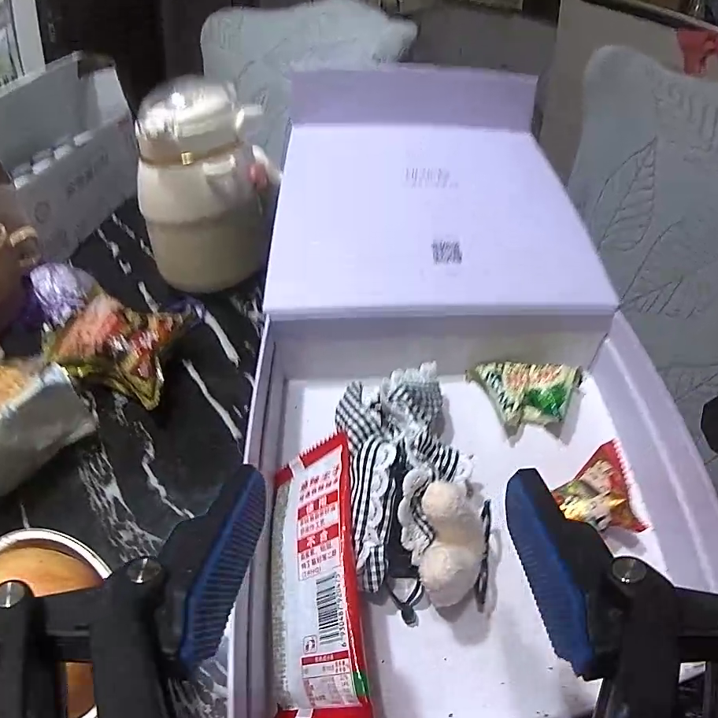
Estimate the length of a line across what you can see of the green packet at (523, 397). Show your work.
Physical size: about 4.1 cm
Endpoints: (522, 427), (526, 363)
Size in the image = sqrt((526 - 522)^2 + (427 - 363)^2) = 64 px
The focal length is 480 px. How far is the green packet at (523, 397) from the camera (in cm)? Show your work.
Distance from the camera = focal length * physical size / size in the image = 480 * 4.1 / 64 = 30.7 cm
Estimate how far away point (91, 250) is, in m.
0.43
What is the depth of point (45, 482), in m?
0.24
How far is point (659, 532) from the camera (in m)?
0.23
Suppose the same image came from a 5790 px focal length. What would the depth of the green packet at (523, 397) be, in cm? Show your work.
Distance from the camera = focal length * physical size / size in the image = 5790 * 4.1 / 64 = 370.9 cm
